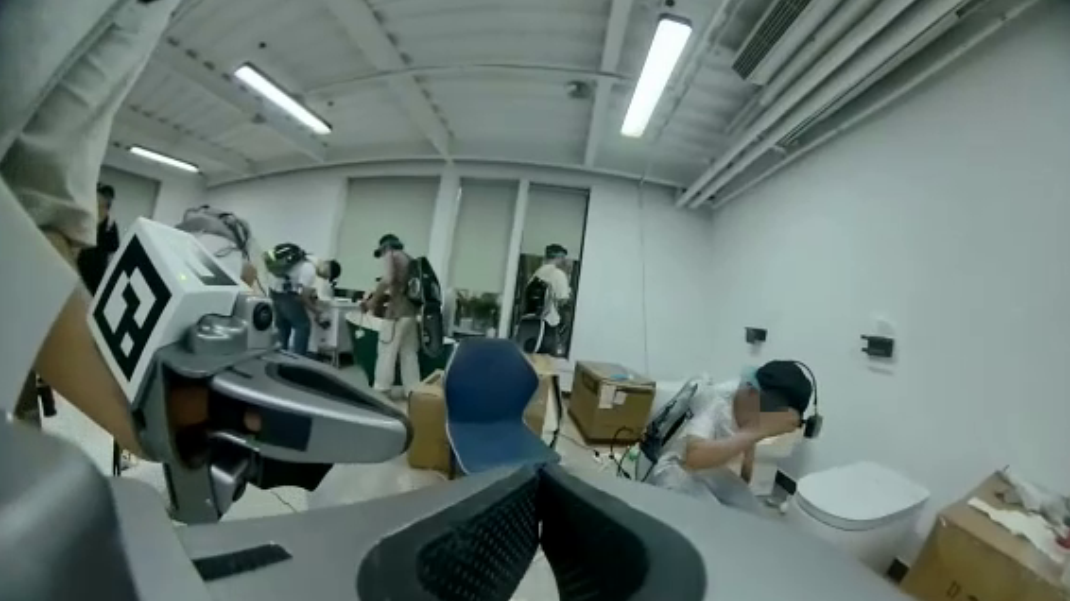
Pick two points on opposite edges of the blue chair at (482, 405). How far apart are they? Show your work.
True size ≈ 42.8 cm
Edges: (447, 413), (533, 394)
Size in the image = sqrt((533 - 447)^2 + (413 - 394)^2) = 88 px
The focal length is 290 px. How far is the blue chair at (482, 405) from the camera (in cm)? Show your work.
Depth = focal length * true size / size in the image = 290 * 42.8 / 88 = 141.0 cm
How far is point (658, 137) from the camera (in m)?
2.54
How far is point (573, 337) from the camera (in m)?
3.47
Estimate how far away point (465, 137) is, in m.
3.08
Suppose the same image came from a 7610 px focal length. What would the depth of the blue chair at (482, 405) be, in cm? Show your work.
Depth = focal length * true size / size in the image = 7610 * 42.8 / 88 = 3701.2 cm
